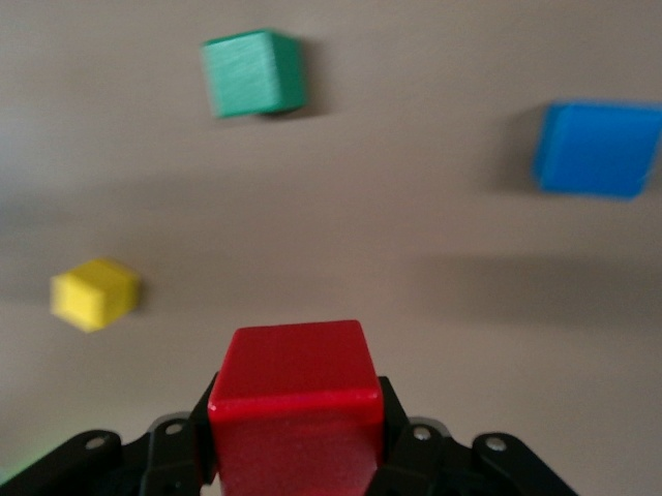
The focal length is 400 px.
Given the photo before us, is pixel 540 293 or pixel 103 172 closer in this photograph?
pixel 540 293

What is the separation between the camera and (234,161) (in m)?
0.340

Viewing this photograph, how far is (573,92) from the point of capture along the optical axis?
25.0 centimetres

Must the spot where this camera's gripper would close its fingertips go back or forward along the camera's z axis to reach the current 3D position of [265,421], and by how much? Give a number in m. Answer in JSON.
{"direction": "back", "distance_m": 0.048}

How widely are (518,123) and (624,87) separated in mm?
60

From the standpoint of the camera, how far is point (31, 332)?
1.675 ft

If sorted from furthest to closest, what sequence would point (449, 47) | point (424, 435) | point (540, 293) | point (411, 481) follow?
point (540, 293), point (449, 47), point (424, 435), point (411, 481)

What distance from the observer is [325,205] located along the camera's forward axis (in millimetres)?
328

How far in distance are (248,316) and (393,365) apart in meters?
0.146

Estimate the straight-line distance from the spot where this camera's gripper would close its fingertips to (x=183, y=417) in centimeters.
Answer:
5.6

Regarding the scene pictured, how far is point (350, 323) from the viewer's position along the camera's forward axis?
0.158 meters

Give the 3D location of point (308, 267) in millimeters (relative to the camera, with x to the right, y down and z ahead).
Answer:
(-22, 15, 353)

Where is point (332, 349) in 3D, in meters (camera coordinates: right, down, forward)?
(0.000, 0.035, 0.141)

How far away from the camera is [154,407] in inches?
19.23

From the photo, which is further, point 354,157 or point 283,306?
point 283,306

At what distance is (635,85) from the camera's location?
0.786 ft

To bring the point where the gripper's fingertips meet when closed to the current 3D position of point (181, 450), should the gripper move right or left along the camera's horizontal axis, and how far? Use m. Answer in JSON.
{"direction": "left", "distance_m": 0.030}

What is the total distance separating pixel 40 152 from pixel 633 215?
521 mm

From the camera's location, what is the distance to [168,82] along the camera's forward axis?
0.333m

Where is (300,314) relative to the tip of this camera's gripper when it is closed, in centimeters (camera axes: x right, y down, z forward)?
(-2.0, 0.1, 21.0)

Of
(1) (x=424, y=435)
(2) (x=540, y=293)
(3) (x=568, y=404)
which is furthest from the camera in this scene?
(3) (x=568, y=404)

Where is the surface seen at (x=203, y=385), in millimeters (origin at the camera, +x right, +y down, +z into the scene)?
(-147, 153, 448)

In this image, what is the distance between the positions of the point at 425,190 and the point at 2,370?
2.079 feet

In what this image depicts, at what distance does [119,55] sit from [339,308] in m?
0.289

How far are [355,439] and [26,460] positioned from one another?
0.761 m

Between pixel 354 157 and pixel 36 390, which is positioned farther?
pixel 36 390

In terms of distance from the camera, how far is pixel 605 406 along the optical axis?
31.4cm
